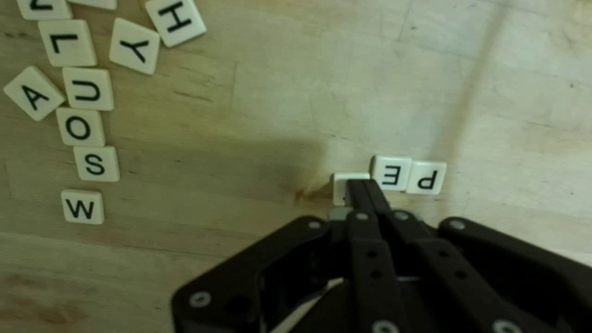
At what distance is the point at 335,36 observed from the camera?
0.149 metres

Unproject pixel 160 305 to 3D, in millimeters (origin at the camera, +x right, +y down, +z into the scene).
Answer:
(-88, 87, 216)

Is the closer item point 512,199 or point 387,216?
point 387,216

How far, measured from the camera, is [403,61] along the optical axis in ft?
0.507

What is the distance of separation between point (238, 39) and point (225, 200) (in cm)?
8.3

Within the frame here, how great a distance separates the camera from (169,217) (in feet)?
0.616

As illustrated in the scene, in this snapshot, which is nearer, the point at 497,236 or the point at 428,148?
the point at 497,236

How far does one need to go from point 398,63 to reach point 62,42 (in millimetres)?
146

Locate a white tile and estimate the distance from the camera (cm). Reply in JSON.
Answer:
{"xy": [339, 190], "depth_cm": 18.3}

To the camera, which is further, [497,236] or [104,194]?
[104,194]

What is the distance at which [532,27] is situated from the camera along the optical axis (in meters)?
0.150

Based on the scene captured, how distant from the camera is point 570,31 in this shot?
0.151 metres

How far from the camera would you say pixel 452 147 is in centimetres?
17.4

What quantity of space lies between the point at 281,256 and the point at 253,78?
0.088 m

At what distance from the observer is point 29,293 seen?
0.209 meters

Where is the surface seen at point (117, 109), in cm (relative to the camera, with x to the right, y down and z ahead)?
(-8.6, -2.8, 16.1)

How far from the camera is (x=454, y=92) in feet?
0.529
